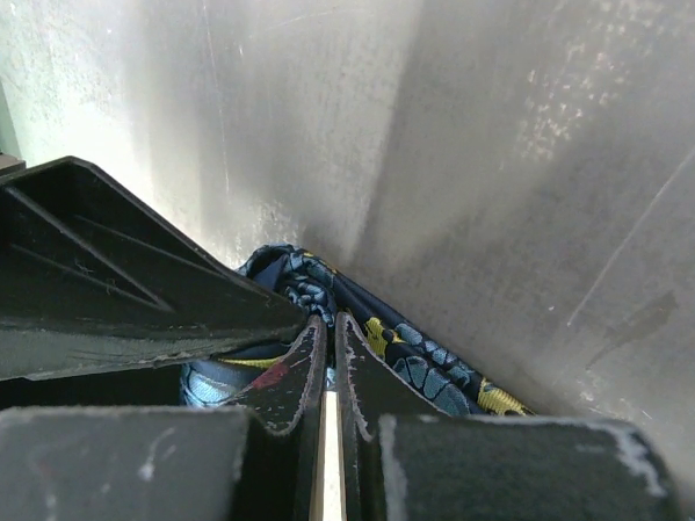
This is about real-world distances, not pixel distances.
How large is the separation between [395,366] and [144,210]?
0.281 feet

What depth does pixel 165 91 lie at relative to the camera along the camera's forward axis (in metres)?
0.172

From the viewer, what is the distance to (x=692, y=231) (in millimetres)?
82

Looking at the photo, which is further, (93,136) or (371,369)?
(93,136)

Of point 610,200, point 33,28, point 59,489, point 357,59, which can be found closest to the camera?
point 59,489

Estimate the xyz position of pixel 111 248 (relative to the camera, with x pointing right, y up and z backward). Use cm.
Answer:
(-6.2, 0.3, -11.9)

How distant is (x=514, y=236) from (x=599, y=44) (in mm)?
41

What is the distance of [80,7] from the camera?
0.622ft

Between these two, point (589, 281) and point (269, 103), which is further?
point (269, 103)

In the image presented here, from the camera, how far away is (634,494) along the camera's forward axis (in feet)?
0.103

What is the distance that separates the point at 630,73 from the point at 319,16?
0.242ft

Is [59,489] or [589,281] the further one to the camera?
[589,281]

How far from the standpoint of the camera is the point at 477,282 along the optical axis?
0.115 m

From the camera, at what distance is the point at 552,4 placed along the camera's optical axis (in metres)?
0.082

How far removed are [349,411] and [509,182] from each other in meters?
0.060

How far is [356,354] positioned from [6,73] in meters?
0.302

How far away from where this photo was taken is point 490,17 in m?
0.090

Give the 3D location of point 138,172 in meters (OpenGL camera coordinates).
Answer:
(-0.098, 0.041, -0.211)

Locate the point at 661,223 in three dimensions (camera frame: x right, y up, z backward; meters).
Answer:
(0.059, 0.007, -0.084)

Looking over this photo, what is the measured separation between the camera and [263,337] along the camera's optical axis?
120 mm

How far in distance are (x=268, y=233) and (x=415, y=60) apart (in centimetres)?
8.3

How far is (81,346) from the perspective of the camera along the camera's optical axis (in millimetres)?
99

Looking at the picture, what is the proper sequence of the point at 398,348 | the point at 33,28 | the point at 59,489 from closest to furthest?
the point at 59,489 → the point at 398,348 → the point at 33,28
